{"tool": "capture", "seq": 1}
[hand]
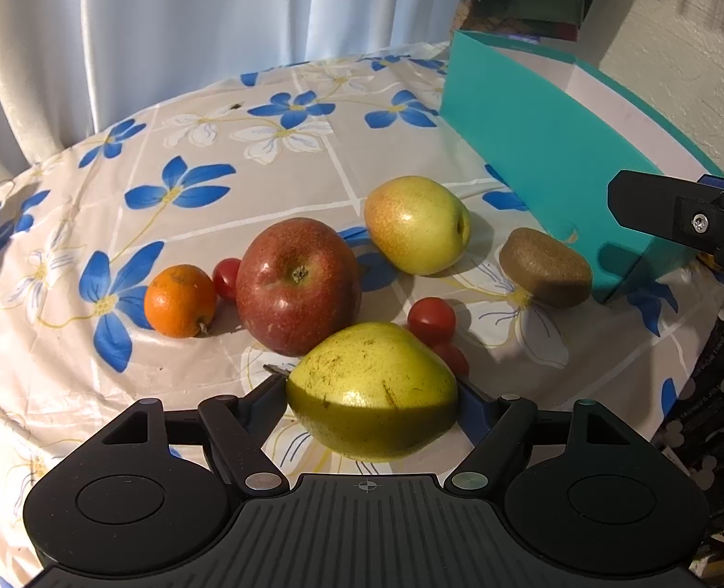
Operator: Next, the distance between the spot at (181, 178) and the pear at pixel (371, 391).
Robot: 27 cm
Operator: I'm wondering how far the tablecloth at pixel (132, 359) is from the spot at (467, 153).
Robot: 33 cm
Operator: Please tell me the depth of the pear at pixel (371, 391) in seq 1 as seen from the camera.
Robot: 11 cm
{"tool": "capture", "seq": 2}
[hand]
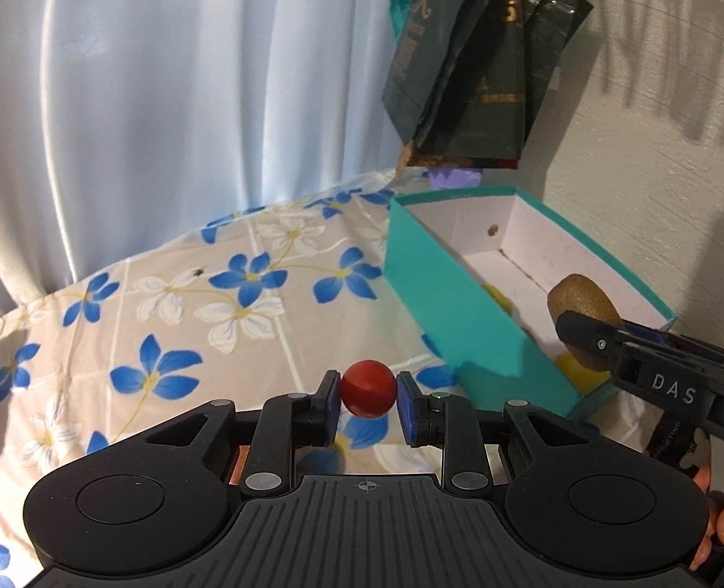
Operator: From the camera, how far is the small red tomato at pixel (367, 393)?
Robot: 13 cm
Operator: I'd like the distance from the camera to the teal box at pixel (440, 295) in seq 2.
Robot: 33 cm
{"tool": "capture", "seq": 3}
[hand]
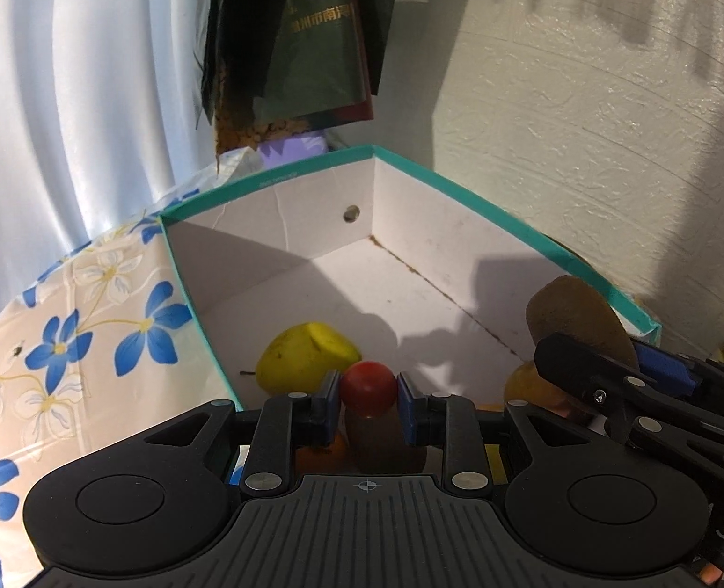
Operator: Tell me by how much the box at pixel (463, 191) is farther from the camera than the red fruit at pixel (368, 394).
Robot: 12 cm
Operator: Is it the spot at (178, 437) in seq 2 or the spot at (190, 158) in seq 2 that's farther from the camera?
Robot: the spot at (190, 158) in seq 2
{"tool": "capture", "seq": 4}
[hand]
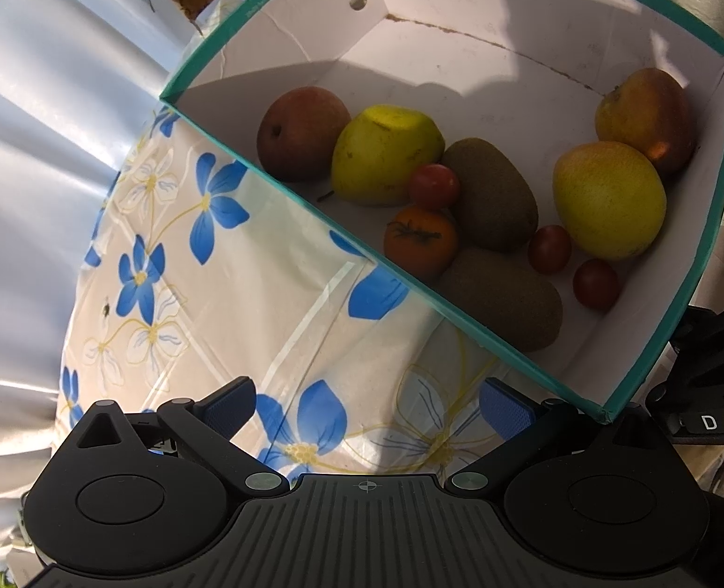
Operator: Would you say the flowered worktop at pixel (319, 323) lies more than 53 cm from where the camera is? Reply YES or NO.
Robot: NO
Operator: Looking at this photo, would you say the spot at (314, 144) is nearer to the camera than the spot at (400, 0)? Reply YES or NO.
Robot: YES
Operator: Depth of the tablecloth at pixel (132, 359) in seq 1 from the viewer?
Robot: 18 cm
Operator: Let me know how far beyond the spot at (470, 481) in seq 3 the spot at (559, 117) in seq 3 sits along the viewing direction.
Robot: 26 cm
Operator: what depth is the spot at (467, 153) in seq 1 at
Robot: 32 cm
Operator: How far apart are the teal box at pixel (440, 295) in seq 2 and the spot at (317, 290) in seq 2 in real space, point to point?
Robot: 16 cm
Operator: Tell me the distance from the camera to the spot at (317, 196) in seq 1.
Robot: 27 cm
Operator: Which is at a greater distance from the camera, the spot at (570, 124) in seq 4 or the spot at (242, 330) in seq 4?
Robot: the spot at (242, 330) in seq 4
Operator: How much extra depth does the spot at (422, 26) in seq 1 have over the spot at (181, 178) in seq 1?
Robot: 23 cm
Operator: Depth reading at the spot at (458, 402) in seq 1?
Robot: 12 cm
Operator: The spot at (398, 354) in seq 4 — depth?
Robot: 21 cm
